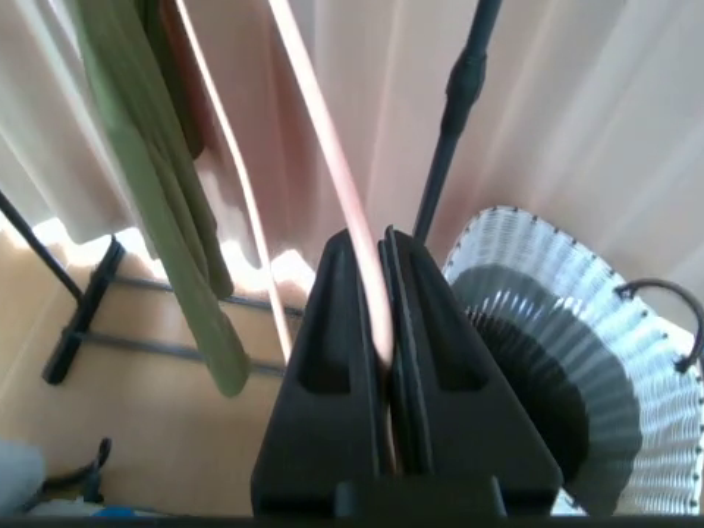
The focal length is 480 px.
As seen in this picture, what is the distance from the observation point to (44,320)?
107.5cm

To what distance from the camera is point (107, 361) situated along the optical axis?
3.437 feet

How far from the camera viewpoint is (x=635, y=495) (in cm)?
76.6

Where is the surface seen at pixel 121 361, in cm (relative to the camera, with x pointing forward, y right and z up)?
(105.0, -52.0, -21.9)

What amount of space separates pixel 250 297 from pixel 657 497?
882 mm

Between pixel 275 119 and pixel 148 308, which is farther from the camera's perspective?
pixel 148 308

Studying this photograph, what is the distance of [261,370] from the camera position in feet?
3.524

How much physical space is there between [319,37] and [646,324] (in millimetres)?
637

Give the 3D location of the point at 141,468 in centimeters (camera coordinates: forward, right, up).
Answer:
(96.1, -43.4, -42.1)

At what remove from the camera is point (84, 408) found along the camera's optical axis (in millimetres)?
1001

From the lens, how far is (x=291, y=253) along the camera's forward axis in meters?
1.189

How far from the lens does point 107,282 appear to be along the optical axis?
1.118 meters

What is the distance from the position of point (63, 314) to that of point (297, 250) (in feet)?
1.851

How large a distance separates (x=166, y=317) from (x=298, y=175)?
48.3cm

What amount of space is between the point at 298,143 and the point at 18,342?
80.2cm

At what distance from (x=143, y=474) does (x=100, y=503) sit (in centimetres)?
8.8

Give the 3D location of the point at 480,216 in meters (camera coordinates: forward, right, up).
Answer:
(0.844, 0.224, 0.084)

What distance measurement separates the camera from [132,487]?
0.944 metres

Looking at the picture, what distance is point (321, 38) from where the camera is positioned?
640 mm
